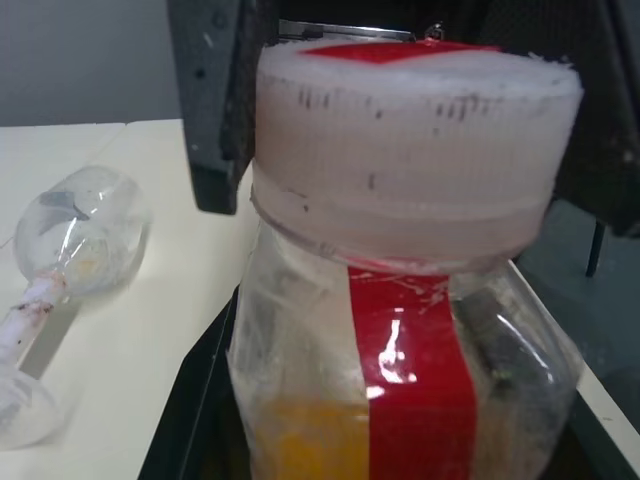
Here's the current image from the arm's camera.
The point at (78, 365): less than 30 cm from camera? yep
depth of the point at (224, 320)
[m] That's 0.073 m.
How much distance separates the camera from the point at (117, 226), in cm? Roughly 28.4 cm from the viewpoint.
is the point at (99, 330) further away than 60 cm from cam nope
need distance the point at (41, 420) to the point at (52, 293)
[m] About 0.071 m apart.
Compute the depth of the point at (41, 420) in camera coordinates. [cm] Roughly 20.3 cm from the viewpoint.
